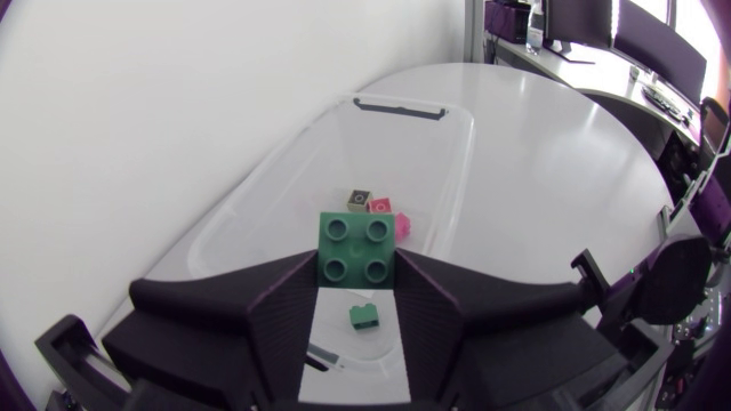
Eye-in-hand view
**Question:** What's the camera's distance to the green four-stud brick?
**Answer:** Roughly 9.8 cm.

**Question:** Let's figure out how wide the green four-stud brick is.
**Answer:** That'd be about 2.9 cm.

